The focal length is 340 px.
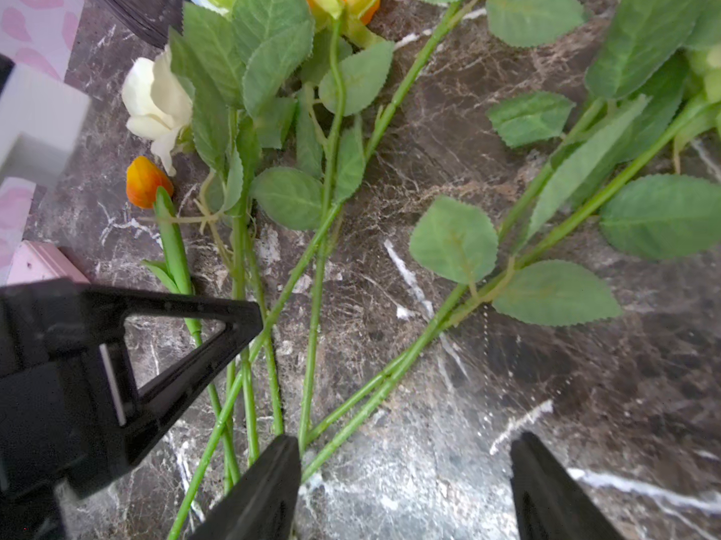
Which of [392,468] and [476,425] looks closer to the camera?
[476,425]

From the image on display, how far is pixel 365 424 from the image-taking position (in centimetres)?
19.7

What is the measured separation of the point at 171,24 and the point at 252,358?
317 mm

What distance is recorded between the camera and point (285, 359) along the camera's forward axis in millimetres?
236

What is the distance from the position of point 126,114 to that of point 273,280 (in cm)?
31.2

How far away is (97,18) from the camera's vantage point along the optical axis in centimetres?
50.6

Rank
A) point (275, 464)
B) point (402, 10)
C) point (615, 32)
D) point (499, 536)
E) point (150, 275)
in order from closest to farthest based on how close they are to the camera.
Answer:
point (275, 464), point (615, 32), point (499, 536), point (402, 10), point (150, 275)

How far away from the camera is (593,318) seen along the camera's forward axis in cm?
13.0

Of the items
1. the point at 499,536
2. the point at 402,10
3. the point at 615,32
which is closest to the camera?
the point at 615,32

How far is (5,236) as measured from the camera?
1.796ft

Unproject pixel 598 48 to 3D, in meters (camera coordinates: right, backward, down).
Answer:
(0.120, -0.155, -0.104)

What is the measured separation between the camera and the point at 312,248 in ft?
0.710

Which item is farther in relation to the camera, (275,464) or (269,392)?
(269,392)

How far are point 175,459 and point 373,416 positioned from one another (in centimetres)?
18.1

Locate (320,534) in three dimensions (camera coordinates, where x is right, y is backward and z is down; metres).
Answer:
(-0.022, -0.203, 0.143)

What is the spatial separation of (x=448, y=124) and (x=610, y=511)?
0.192 metres

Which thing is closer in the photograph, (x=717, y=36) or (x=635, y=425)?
(x=717, y=36)

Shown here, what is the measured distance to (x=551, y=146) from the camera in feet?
0.529

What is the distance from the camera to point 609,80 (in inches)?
4.88

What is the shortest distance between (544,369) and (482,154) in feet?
0.358

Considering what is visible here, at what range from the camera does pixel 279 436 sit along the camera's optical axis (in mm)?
97

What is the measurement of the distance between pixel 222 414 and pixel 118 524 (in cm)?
16.9

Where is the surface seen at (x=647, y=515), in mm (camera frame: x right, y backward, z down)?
(114, -124, 91)
